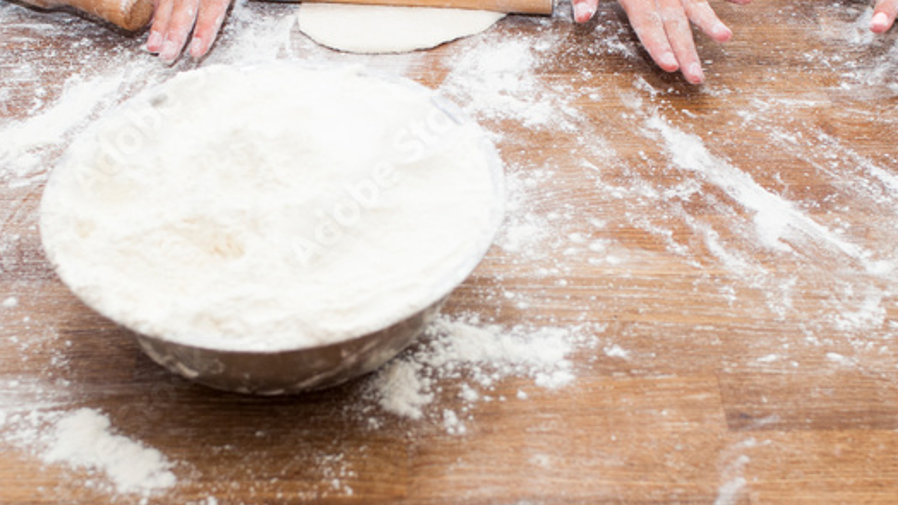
Distance from the bowl of flour seen at (275, 221) to point (365, 161) (m)? Leave out the unit. 0.060
How far does the camera sit from the bowl of flour seen at (275, 221) (m)? Leave out the unit. 0.590
nearer the camera? the metal bowl seen at (259, 350) or point (365, 161) metal bowl seen at (259, 350)
Check whether the distance from the camera to point (36, 394) is below 0.32 metres. True or false? False
I want to know how far point (36, 394) is from the metal bowl seen at (259, 350). (Unit: m) Leave out the unit. 0.165
Find the distance between point (672, 430) and the camera. (Unit: m) Leave out the unit. 0.613
What's the camera depth reading for point (466, 380) (m)? Leave out the unit. 0.635
